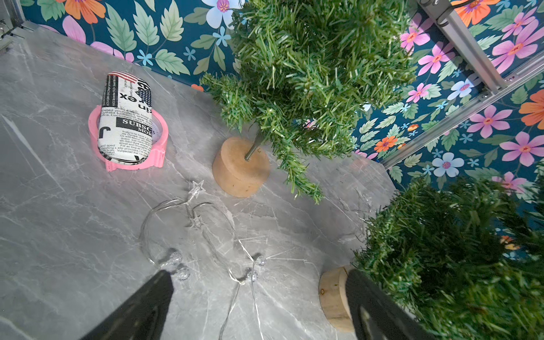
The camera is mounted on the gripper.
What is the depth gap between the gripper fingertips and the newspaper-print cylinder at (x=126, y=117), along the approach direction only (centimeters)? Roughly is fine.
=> approx. 20 centimeters
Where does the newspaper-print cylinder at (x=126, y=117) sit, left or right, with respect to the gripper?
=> left
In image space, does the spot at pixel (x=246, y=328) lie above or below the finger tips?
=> below
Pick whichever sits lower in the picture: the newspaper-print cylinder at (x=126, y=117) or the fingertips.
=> the fingertips
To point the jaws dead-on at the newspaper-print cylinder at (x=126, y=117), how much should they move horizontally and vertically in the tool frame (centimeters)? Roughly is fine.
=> 19 centimeters left / 3 centimeters up
